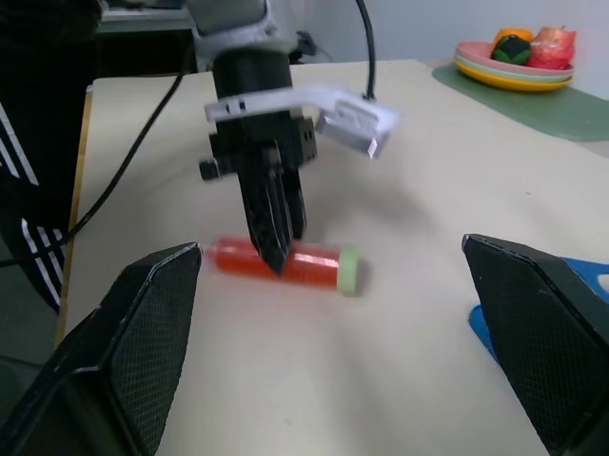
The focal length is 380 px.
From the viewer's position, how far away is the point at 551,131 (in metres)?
0.520

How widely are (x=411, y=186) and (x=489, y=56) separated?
0.486 m

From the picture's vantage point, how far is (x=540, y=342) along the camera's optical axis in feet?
0.228

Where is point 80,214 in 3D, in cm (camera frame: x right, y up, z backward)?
(-19.5, 1.4, -33.8)

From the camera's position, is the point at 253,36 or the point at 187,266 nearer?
the point at 187,266

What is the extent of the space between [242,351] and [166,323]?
0.559 ft

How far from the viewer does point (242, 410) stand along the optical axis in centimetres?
21.0

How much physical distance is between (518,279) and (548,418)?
0.084ft

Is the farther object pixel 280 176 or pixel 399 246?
pixel 399 246

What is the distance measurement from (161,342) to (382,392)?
181mm

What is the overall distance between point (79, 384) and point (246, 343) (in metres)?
0.192

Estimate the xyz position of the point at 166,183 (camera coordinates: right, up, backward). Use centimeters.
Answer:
(-12.8, 4.5, -36.9)

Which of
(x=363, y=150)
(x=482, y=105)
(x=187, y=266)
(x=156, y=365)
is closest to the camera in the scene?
(x=156, y=365)

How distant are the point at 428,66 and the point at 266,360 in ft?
2.305

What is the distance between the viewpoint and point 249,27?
0.216m

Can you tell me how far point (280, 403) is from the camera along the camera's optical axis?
214 millimetres

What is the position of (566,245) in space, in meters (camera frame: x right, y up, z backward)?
(0.238, -0.014, -0.324)

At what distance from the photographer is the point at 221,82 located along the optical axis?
0.768ft

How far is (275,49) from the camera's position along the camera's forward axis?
230 mm

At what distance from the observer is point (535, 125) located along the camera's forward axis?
534 millimetres

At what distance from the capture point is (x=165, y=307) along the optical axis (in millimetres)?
75

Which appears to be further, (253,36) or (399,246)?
(399,246)

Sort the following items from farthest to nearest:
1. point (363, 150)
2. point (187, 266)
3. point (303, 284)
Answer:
point (303, 284) → point (363, 150) → point (187, 266)
